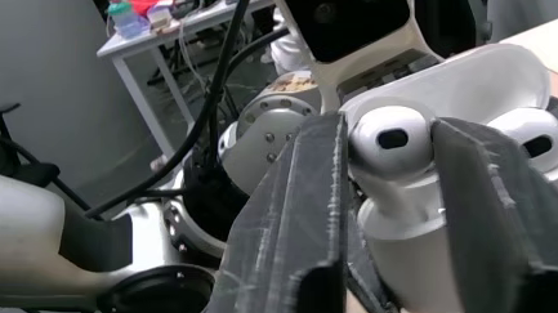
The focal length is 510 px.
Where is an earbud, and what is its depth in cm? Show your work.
Position in the image: (391, 141)
Endpoints: (387, 107), (394, 180)
Apparent size = √((394 - 387)² + (180 - 107)²) = 73 px
True size ≈ 1.5 cm
Depth = focal length · true size / apparent size = 510 · 1.5 / 73 = 10.5 cm
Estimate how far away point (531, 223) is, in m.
0.066
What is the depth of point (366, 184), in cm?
11.2
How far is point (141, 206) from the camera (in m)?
0.310
